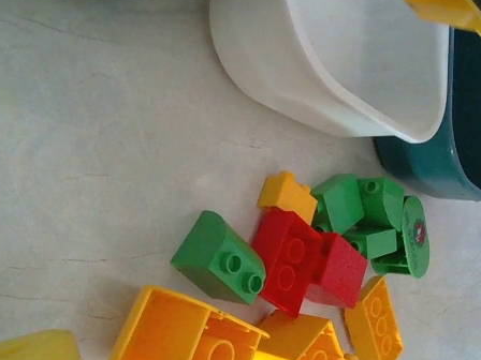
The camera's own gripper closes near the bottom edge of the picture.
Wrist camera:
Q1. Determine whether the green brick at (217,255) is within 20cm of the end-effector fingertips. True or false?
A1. true

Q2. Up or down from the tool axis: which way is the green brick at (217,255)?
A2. Down.

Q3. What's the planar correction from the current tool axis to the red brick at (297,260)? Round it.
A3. Right 1cm / down 6cm.

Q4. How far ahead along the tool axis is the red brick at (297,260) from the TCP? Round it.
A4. 12cm.

